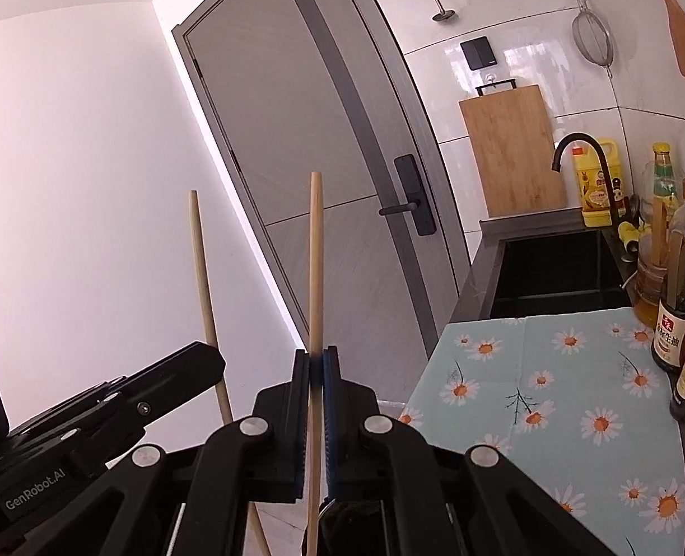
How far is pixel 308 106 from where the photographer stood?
1151 mm

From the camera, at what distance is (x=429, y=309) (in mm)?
1325

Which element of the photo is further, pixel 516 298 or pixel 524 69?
pixel 516 298

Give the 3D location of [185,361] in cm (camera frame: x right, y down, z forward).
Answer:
(-6.2, 3.4, 12.5)

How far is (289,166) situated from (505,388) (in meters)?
1.16

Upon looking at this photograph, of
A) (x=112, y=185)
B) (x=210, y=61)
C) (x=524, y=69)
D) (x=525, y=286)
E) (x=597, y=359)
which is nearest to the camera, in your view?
(x=597, y=359)

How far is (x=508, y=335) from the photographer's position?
0.56 m

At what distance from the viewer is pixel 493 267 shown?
81.9cm

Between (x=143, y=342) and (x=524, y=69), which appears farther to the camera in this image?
(x=143, y=342)

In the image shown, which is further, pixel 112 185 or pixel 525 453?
pixel 112 185

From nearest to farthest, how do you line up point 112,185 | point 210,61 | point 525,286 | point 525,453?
1. point 525,453
2. point 525,286
3. point 112,185
4. point 210,61

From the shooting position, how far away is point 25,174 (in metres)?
0.79

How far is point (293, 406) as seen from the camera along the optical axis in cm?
8.7

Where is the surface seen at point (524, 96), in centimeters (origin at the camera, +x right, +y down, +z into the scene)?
(51.9, -49.8, 76.5)

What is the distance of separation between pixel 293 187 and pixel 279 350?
823 mm

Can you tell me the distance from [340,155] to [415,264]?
483 millimetres

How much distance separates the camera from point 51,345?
857mm

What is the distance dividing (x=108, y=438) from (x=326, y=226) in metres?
1.32

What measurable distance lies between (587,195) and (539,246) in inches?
8.36

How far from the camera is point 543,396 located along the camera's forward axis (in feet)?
1.34

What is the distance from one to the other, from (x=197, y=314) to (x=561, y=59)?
63.12 inches

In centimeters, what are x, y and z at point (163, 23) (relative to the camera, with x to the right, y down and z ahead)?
(-86.2, -128.2, 119.4)

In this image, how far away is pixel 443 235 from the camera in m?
1.15
